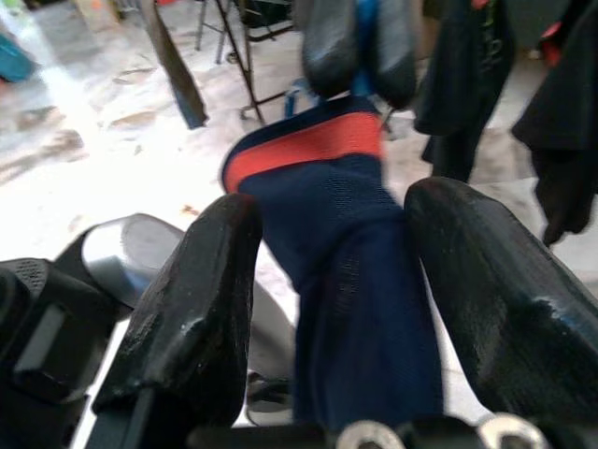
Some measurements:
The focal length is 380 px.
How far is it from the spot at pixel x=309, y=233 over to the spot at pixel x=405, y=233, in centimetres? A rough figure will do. ~3 centimetres.
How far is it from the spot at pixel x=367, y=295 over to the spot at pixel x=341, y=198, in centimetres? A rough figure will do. ~3 centimetres.
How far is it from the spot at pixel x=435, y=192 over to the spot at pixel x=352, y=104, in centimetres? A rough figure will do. ~5 centimetres.
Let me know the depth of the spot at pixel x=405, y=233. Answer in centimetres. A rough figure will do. ~10 centimetres.
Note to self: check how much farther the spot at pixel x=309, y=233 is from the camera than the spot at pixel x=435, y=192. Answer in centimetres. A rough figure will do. ~3 centimetres.
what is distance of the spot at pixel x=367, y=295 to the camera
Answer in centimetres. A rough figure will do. ~10 centimetres.
